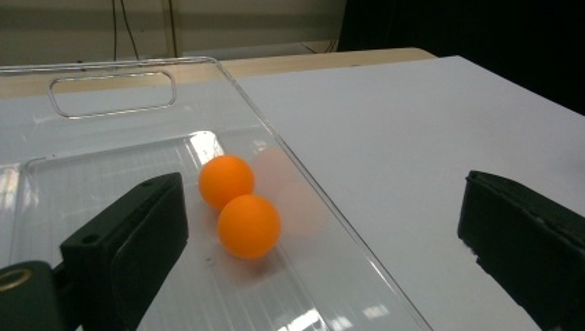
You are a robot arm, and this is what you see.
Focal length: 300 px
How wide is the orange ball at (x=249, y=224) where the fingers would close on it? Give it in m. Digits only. 0.038
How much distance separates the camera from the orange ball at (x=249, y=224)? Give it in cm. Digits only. 17.8
